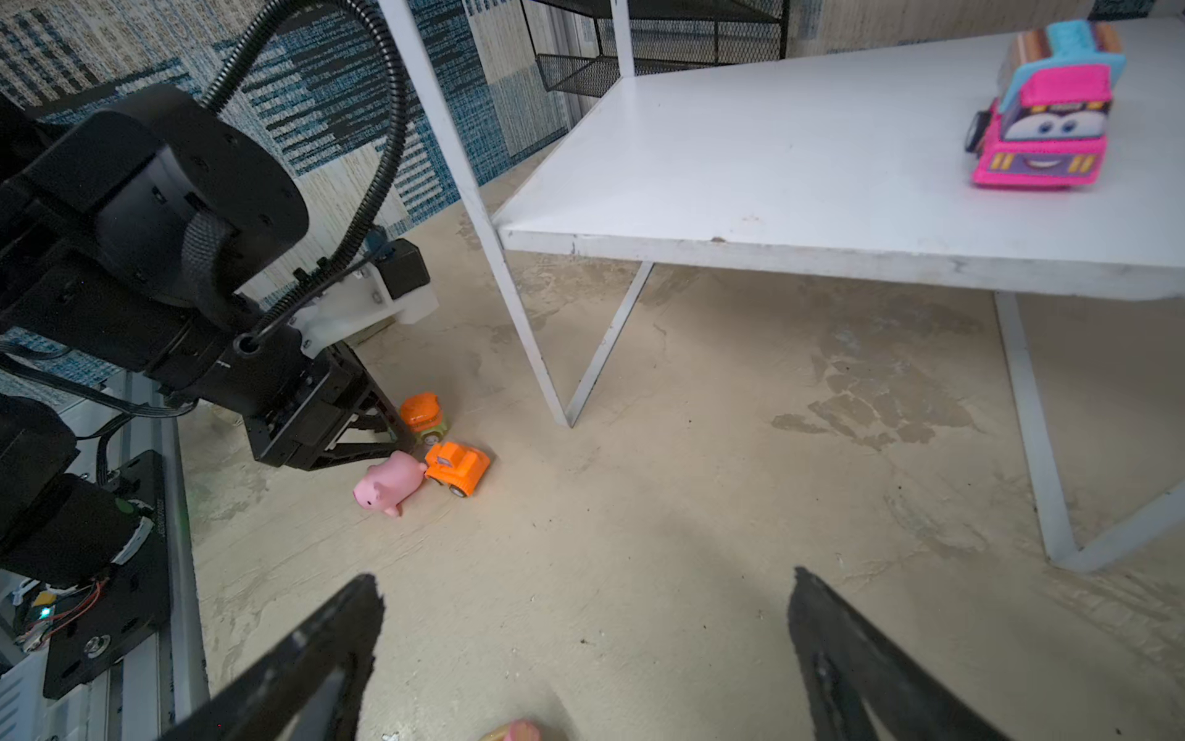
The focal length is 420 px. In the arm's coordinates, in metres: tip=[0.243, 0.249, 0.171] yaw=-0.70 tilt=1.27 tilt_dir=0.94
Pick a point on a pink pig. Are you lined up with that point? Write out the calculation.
Pink pig: pixel (392, 480)
Where the gripper would land if lowered vertically: (650, 718)
Gap right in the image ≈ -0.168 m
Gap up in the image ≈ 0.130 m
Image right, in the arm's axes = (cos(yaw), sin(yaw)) = (cos(-0.70), sin(-0.70)) = (0.765, -0.644)
Image up, in the arm's axes = (-sin(yaw), cos(yaw)) = (0.644, 0.765)
Move = gap right × image right + gap up × image up = -0.168 × (0.765, -0.644) + 0.130 × (0.644, 0.765) = (-0.045, 0.208) m
Target = tip + move = (0.243, 0.249) + (-0.045, 0.208) = (0.198, 0.457) m
Length of the move = √((-0.045)² + 0.208²) = 0.213 m
Lined up (within 0.02 m)? 0.213 ≥ 0.02, so no
